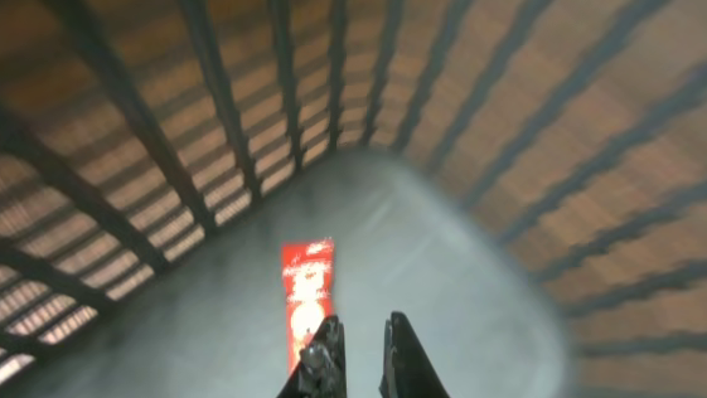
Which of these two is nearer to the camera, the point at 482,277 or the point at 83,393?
the point at 83,393

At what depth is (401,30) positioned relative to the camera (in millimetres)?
224

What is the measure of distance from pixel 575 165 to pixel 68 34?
217mm

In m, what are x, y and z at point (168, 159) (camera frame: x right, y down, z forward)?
(-0.088, -0.019, 0.197)

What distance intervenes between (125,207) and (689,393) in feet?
0.886

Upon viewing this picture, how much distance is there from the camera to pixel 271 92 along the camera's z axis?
0.215 m

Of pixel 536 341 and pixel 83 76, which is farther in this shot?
pixel 536 341

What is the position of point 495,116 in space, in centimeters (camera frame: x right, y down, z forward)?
(7.9, -4.6, 22.3)

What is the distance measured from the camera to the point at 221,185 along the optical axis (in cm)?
24.2

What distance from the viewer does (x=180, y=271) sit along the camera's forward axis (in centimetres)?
26.6

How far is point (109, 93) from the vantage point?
15.2cm

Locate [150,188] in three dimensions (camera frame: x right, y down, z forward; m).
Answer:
(-0.099, -0.005, 0.202)

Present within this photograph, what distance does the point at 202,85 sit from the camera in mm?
179

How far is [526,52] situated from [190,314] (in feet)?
0.796

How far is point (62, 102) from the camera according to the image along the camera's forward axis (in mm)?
143

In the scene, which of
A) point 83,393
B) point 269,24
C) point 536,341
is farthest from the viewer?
point 536,341

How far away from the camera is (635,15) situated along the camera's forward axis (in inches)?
5.84

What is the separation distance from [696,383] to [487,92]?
16.5 centimetres

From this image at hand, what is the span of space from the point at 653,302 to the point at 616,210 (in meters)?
0.053

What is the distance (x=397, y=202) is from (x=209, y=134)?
0.146 m

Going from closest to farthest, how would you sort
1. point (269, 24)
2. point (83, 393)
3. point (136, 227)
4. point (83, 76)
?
point (83, 76), point (269, 24), point (136, 227), point (83, 393)

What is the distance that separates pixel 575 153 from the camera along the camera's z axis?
19.9 centimetres

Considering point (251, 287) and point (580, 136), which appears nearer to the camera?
point (580, 136)
